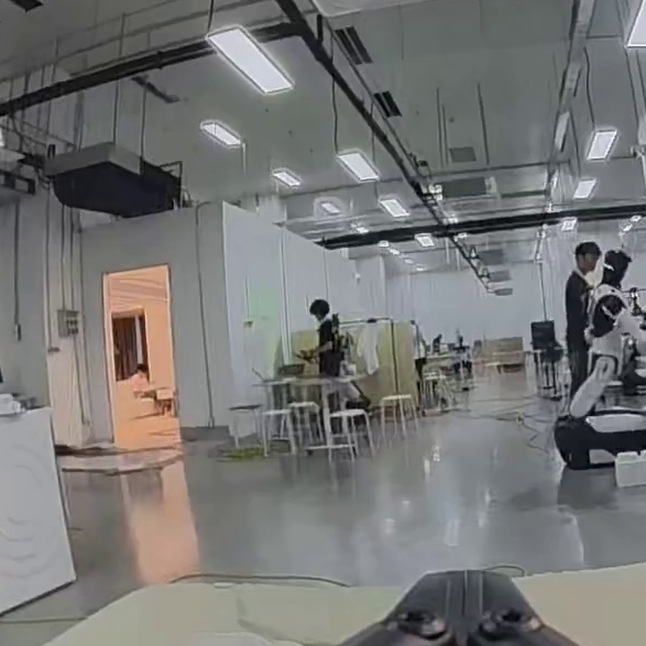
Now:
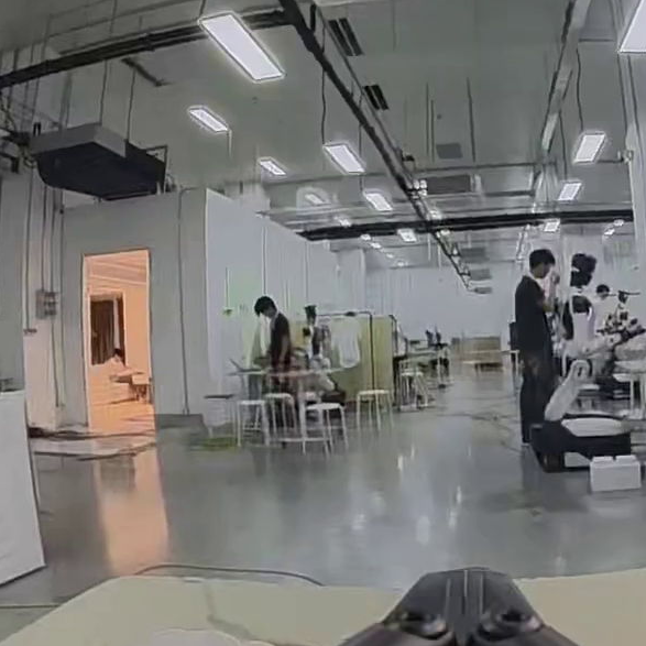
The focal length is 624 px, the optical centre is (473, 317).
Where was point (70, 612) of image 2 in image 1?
[100, 621]
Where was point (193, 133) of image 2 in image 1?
[206, 148]
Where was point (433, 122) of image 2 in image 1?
[444, 126]
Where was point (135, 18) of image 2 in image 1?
[144, 36]
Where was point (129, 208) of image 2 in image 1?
[146, 225]
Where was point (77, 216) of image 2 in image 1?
[95, 235]
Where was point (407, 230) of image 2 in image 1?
[425, 235]
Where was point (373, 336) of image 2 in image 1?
[395, 341]
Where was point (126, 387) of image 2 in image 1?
[150, 402]
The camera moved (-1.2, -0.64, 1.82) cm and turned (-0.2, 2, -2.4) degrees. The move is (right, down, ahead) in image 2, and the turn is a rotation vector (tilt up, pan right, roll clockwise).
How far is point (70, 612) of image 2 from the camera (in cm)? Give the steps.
Match in image 1: (100, 621)
Lens distortion: too large to triangulate
Depth by eye ≈ 101.4 cm
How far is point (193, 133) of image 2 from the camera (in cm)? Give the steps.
Match in image 1: (206, 148)
Lens distortion: too large to triangulate
Depth by eye ≈ 843.0 cm
